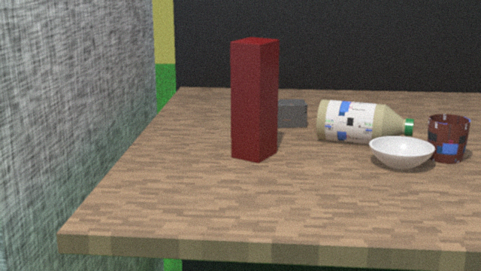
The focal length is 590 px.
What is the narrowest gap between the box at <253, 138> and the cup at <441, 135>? 24.0 cm.
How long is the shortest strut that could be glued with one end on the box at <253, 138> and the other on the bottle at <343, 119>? 8.5 cm.
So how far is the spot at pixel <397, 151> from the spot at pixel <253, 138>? 23.6 cm.
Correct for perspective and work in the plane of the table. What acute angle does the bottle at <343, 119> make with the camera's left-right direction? 19 deg.
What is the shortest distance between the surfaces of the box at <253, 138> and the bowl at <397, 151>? 14.9 cm.
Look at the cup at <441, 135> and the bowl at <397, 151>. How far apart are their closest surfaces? 0.6 cm.
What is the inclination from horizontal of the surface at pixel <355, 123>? 78 deg.
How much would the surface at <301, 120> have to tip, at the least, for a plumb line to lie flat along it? 0 deg.
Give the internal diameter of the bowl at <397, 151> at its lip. 9.1 cm.
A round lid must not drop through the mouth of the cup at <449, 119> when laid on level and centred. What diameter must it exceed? 6.0 cm.
